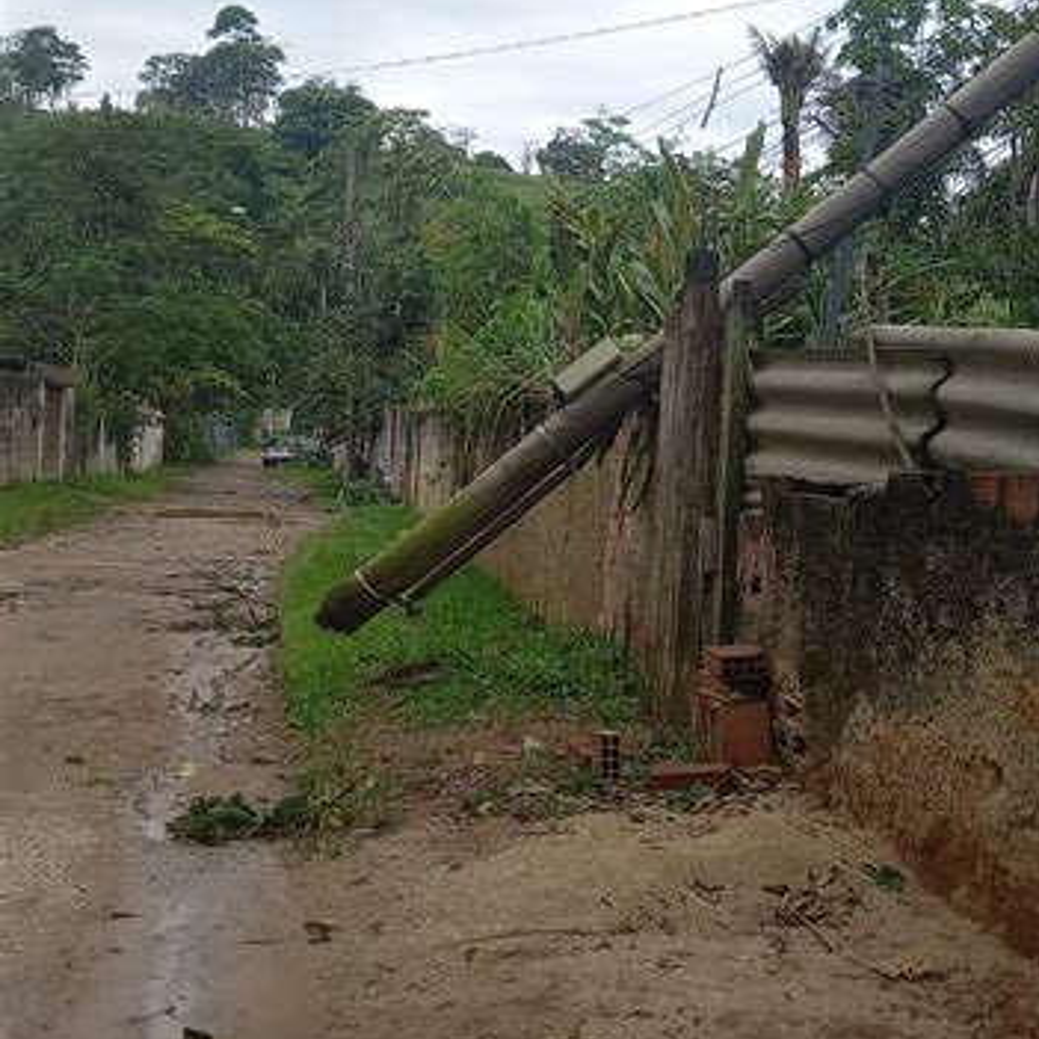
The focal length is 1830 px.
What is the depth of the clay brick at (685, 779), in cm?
712.5
